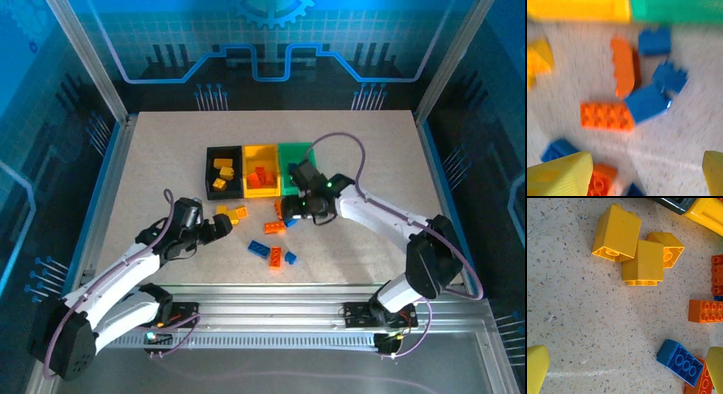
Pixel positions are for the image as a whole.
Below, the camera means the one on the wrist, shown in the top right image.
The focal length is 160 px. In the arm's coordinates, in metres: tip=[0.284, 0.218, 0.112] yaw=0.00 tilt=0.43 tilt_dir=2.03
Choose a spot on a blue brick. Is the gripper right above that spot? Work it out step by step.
Blue brick: at (646, 102)
Going straight down, the gripper lands at: (663, 121)
Error right in the picture ≈ -0.014 m
Error up in the picture ≈ 0.027 m
Picture right, in the arm's axes = (cos(yaw), sin(yaw)) = (cos(0.00), sin(0.00)) = (1.000, 0.000)
Picture up, in the arm's axes = (-sin(yaw), cos(yaw)) = (0.000, 1.000)
Move = error right × picture right + error up × picture up = -0.014 × (1.000, 0.000) + 0.027 × (0.000, 1.000) = (-0.014, 0.027) m
Target = tip + move = (0.284, 0.218) + (-0.014, 0.027) = (0.270, 0.245) m
Length of the move = √((-0.014)² + 0.027²) = 0.030 m
Lined up (within 0.02 m)? 0.030 ≥ 0.02, so no
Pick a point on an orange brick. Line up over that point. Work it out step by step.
Orange brick: at (607, 116)
Going straight down, the gripper lands at: (663, 121)
Error right in the picture ≈ -0.063 m
Error up in the picture ≈ 0.009 m
Picture right, in the arm's axes = (cos(yaw), sin(yaw)) = (cos(0.00), sin(0.00)) = (1.000, 0.000)
Picture up, in the arm's axes = (-sin(yaw), cos(yaw)) = (0.000, 1.000)
Move = error right × picture right + error up × picture up = -0.063 × (1.000, 0.000) + 0.009 × (0.000, 1.000) = (-0.063, 0.009) m
Target = tip + move = (0.284, 0.218) + (-0.063, 0.009) = (0.221, 0.227) m
Length of the move = √((-0.063)² + 0.009²) = 0.064 m
Lined up to begin with (within 0.02 m)? 0.064 ≥ 0.02, so no
